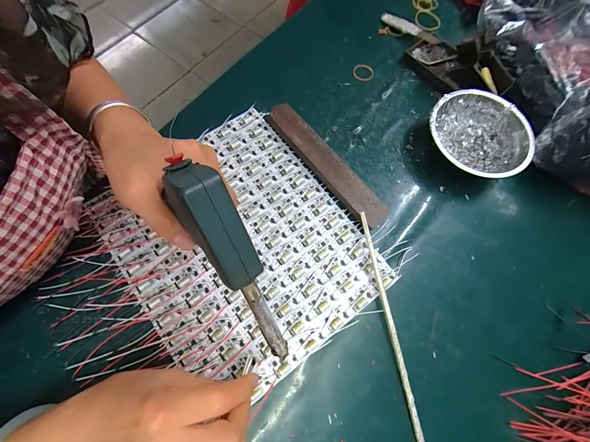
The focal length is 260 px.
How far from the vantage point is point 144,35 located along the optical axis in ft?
4.454

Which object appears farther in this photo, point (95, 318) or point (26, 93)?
point (95, 318)

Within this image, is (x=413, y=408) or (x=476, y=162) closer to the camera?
(x=413, y=408)

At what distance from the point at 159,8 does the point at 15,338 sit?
5.756 ft

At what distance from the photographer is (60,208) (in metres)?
0.220

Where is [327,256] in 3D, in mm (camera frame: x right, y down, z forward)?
(38, 41, 304)

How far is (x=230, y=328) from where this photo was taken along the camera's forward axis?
278mm

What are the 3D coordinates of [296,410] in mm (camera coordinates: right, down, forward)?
(1, 188, 259)

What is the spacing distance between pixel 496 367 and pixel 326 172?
10.95 inches

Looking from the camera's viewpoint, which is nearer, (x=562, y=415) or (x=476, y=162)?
(x=562, y=415)

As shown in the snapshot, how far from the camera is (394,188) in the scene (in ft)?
1.111

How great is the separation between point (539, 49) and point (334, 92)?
0.259m

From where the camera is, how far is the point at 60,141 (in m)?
0.217

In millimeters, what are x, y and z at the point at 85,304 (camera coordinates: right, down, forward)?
(-223, 89, 279)

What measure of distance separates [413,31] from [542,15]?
0.604 feet

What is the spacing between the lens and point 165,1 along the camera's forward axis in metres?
1.402

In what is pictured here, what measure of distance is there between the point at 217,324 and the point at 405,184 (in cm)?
28.3

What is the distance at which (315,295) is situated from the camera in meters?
0.290

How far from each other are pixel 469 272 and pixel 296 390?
0.772 ft

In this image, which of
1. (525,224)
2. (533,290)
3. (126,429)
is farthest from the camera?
(525,224)

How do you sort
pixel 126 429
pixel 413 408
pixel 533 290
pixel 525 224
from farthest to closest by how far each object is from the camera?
pixel 525 224
pixel 533 290
pixel 413 408
pixel 126 429

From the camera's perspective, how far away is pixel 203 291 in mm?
288

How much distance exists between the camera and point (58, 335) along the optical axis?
270 millimetres
